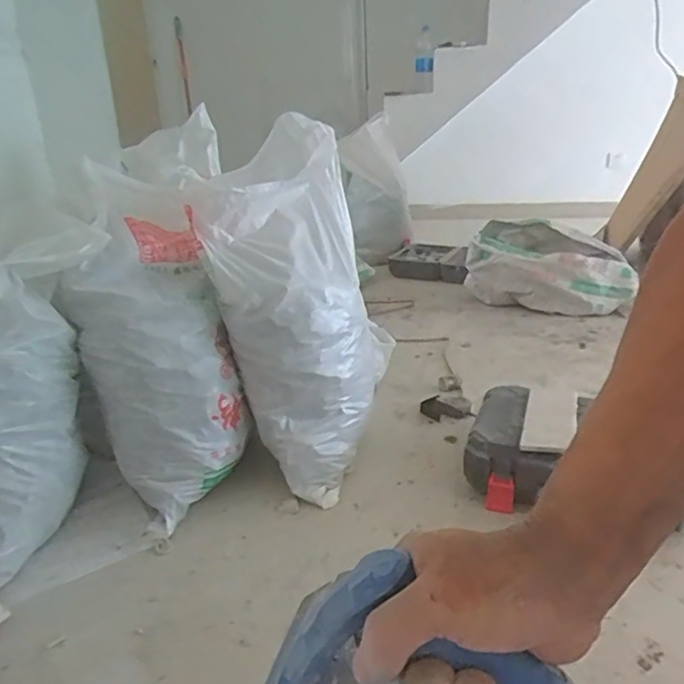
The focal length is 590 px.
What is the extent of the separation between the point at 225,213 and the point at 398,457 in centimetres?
62.2

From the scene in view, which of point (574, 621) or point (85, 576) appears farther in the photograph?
point (85, 576)

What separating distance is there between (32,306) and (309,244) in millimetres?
525

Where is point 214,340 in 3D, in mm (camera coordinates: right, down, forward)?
(-248, -3, 1144)

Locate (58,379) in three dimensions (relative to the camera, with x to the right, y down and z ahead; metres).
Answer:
(-0.510, 0.067, 1.060)

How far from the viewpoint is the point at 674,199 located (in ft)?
6.948

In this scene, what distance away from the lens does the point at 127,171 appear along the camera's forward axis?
4.530ft

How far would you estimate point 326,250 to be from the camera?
1.238 metres

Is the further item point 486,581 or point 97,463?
point 97,463

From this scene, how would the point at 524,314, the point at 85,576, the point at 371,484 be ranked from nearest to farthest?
the point at 85,576
the point at 371,484
the point at 524,314

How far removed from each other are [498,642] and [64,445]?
39.45 inches

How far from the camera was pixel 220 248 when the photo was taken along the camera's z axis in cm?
112.0

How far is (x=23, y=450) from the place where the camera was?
101.1cm

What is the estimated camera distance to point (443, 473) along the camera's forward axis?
3.949ft

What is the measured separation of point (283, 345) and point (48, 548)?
0.558m

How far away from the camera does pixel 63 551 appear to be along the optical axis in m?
1.052

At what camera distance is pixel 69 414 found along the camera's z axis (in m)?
1.085

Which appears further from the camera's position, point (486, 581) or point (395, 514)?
point (395, 514)

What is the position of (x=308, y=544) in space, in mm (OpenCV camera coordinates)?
(-59, 358, 1043)

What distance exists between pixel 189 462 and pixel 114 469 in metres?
0.289

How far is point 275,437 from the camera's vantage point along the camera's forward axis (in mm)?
1146

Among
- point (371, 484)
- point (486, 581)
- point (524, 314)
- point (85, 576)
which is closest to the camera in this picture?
point (486, 581)

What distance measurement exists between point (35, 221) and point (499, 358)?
4.072 ft
